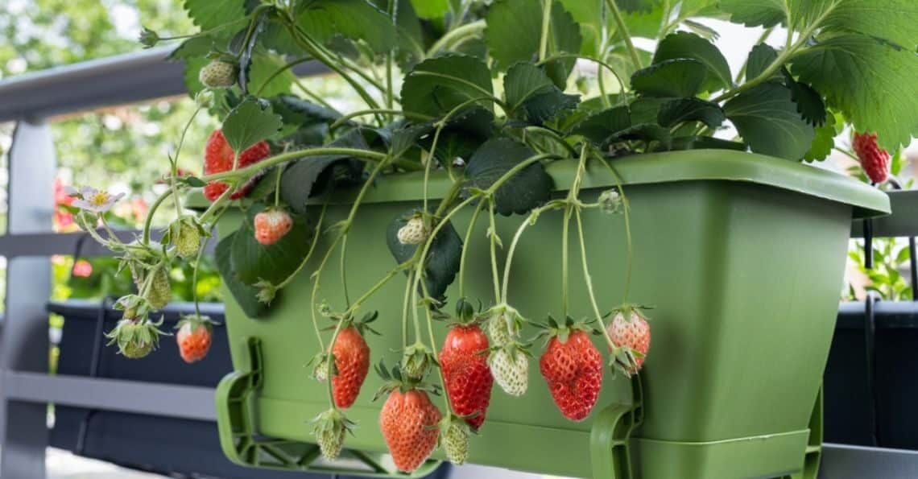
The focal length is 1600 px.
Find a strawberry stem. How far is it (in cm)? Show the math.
Position in the image: (466, 248)
Endpoints: (459, 296), (479, 201)
Span in the image = sqrt((479 - 459)^2 + (296 - 201)^2) = 97 px
Real span ≈ 3.9 cm
Depth = focal length * real span / span in the image = 1600 * 3.9 / 97 = 64.3 cm
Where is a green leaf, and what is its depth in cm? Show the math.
Position in the image: (771, 121)
Endpoints: (736, 97), (807, 150)
Span in the image = sqrt((807 - 736)^2 + (150 - 97)^2) = 89 px
Real span ≈ 3.7 cm
Depth = focal length * real span / span in the image = 1600 * 3.7 / 89 = 66.5 cm
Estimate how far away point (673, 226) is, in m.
0.624
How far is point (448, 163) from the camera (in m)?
0.695
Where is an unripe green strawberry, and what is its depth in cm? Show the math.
Position in the image: (135, 336)
Endpoints: (106, 336), (159, 336)
Span in the image = 159 - 106 = 53 px
Real span ≈ 2.2 cm
Depth = focal length * real span / span in the image = 1600 * 2.2 / 53 = 66.4 cm
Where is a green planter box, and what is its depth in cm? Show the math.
Position in the image: (699, 361)
Endpoints: (221, 385), (841, 283)
Span in the image = sqrt((841 - 221)^2 + (385 - 283)^2) = 628 px
Real span ≈ 25.5 cm
Depth = focal length * real span / span in the image = 1600 * 25.5 / 628 = 65.0 cm
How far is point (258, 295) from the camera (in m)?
0.754
